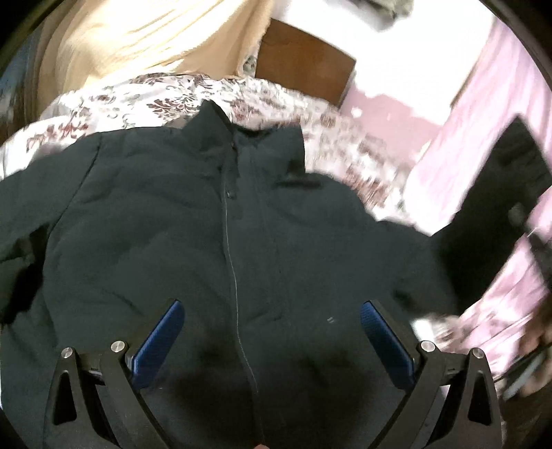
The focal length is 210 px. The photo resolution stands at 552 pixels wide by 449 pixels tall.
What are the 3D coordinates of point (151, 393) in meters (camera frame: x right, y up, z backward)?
(-0.085, -0.107, -0.102)

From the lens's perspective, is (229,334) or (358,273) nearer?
(229,334)

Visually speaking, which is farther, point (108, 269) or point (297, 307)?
point (297, 307)

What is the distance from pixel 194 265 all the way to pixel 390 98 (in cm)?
143.6

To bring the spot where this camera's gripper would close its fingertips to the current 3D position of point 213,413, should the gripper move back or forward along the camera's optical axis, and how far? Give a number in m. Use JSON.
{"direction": "back", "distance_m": 0.019}

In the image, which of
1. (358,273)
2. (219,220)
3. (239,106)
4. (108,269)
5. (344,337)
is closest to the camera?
(108,269)

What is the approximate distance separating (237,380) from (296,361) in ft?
0.19

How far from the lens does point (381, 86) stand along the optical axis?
1.00 metres

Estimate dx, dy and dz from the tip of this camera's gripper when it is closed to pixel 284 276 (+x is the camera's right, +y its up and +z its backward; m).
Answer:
(0.013, -0.003, -0.096)

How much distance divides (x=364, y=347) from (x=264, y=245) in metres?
0.17

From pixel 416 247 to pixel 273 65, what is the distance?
1365mm

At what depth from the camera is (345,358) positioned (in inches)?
7.30

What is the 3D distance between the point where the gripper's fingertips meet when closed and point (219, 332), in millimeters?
66

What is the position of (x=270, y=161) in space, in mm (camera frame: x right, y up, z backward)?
(-4, 128, -328)

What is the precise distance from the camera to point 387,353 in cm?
7.5

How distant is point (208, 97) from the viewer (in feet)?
1.92

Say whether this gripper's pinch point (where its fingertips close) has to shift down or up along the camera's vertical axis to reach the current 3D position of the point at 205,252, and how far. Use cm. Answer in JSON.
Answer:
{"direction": "up", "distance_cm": 2.3}

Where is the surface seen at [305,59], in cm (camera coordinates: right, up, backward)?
(22.1, 122.7, -103.4)

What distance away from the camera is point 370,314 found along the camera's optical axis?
98 mm

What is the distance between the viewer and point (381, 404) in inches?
5.88

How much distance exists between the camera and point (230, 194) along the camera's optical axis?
0.28m

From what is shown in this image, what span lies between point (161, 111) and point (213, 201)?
0.33 meters

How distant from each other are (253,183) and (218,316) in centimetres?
20.2

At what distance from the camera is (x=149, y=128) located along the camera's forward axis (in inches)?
10.04

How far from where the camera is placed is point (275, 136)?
345 mm

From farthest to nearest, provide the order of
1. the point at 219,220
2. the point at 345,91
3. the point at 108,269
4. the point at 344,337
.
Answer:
the point at 345,91
the point at 219,220
the point at 344,337
the point at 108,269

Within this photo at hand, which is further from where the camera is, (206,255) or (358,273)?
(358,273)
